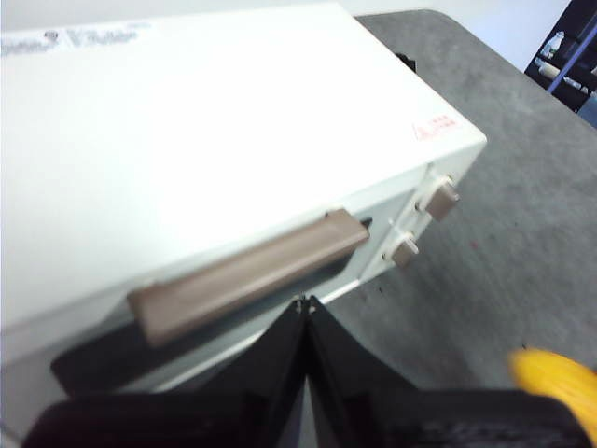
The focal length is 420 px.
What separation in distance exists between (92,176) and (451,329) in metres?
0.376

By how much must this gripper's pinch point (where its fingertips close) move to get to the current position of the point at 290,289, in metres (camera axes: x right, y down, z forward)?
(-0.013, 0.021, 0.205)

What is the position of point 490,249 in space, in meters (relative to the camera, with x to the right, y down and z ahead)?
(0.234, 0.032, 0.539)

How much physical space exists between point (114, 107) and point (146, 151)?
0.139ft

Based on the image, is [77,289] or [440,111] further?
[440,111]

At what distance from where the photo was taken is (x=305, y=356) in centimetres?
11.2

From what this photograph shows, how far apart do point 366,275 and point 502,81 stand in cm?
62.9

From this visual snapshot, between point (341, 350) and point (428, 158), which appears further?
point (428, 158)

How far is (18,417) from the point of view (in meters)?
0.230

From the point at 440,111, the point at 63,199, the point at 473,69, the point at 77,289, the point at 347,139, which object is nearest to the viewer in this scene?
the point at 77,289

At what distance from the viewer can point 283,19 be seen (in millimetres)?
370

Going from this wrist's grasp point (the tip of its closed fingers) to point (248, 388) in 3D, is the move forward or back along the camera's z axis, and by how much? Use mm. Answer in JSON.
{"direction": "back", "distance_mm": 44}

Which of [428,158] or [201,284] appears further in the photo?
[428,158]

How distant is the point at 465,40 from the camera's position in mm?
912

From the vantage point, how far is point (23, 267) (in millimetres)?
184

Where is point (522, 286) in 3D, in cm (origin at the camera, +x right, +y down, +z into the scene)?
(26.0, 7.4, 51.1)

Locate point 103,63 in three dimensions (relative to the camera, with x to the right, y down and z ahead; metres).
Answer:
(-0.134, -0.107, 0.282)

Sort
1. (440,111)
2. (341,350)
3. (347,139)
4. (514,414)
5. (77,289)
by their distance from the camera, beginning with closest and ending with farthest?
(514,414)
(341,350)
(77,289)
(347,139)
(440,111)

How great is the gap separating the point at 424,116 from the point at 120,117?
0.212 meters

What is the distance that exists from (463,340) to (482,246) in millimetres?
145

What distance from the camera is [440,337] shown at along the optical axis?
44.1 centimetres

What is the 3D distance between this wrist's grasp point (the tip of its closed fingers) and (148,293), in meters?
0.109

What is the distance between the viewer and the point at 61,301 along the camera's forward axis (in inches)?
7.11

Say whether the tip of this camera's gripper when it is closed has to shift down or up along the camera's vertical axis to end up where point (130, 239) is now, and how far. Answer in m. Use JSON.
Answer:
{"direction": "up", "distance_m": 0.023}

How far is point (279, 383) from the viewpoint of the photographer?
8.1 centimetres

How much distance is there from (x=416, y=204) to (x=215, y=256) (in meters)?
0.186

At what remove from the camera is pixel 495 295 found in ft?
1.617
